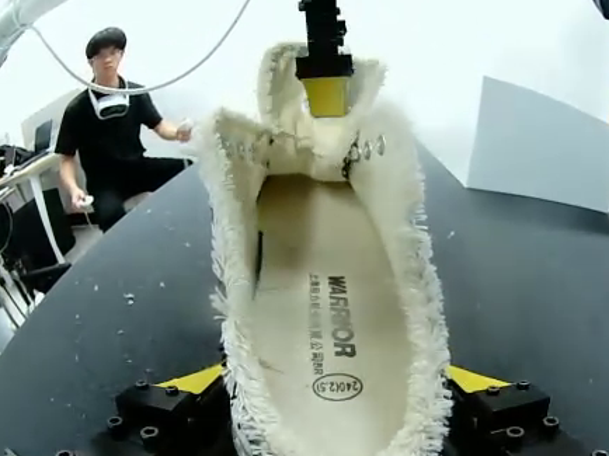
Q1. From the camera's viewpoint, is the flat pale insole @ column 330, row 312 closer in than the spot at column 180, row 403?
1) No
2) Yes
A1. 1)

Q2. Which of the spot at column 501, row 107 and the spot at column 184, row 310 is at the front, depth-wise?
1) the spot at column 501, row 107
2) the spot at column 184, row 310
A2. 2)

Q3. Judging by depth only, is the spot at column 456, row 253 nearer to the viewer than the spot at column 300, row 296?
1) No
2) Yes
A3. 1)

